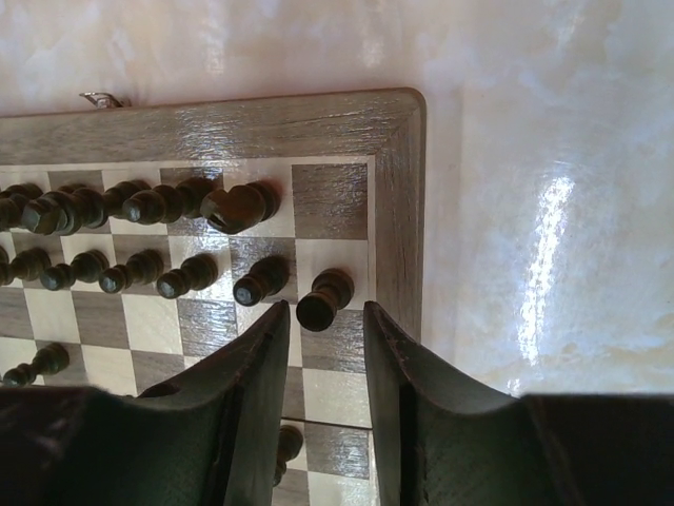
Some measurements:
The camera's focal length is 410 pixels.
(1) From the camera's point of view, which is nearer: the spot at (621, 259) or the spot at (211, 383)?
Solution: The spot at (211, 383) is closer.
(2) Along the viewing direction, how far away is the spot at (260, 169) (inches)?
Solution: Maybe 6.7 inches.
(3) Give the depth of the spot at (269, 132) relative to the camera. In inches, please.
Solution: Looks like 6.5 inches.
(4) Camera-to-spot at (655, 257) range (inches)?
Solution: The camera is 6.5 inches from the spot at (655, 257).
(5) From this vantage point, how far off is the spot at (617, 371) (inches)?
Solution: The spot at (617, 371) sits about 7.1 inches away.
(6) i need the depth for the spot at (301, 286)
In inches, please.
Solution: Roughly 7.0 inches.
